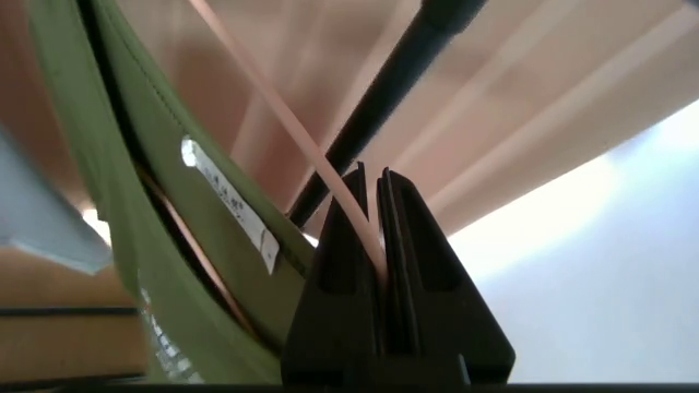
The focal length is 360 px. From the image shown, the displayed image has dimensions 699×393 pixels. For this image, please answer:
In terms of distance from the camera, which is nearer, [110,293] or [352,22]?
[352,22]

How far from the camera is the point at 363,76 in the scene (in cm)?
58.5

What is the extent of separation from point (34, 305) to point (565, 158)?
1.252 metres

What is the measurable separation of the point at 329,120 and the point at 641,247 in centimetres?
62.8

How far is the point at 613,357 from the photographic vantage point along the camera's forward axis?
67.6 centimetres

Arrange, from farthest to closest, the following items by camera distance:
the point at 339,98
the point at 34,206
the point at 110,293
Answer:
the point at 110,293 → the point at 339,98 → the point at 34,206

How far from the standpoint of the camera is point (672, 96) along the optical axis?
607 millimetres

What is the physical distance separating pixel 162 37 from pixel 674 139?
84.4cm

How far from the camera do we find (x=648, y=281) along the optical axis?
63.7cm

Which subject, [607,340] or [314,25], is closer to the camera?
[314,25]

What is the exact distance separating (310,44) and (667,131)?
63.4cm

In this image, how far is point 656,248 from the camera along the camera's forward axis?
628 mm

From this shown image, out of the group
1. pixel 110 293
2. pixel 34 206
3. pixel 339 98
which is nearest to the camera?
pixel 34 206

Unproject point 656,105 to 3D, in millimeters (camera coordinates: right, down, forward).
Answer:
(551, -165, 626)

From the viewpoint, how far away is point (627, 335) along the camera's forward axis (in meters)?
0.660

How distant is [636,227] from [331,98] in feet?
2.019

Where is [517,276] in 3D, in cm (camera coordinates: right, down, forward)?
(40.5, 19.3, 85.2)

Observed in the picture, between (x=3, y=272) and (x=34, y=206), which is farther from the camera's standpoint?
(x=3, y=272)

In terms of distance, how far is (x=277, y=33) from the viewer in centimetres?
49.8

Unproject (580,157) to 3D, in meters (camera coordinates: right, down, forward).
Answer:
(0.504, -0.086, 0.766)

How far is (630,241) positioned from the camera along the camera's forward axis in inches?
26.02

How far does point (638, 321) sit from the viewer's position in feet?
2.121

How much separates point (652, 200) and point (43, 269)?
1311 mm
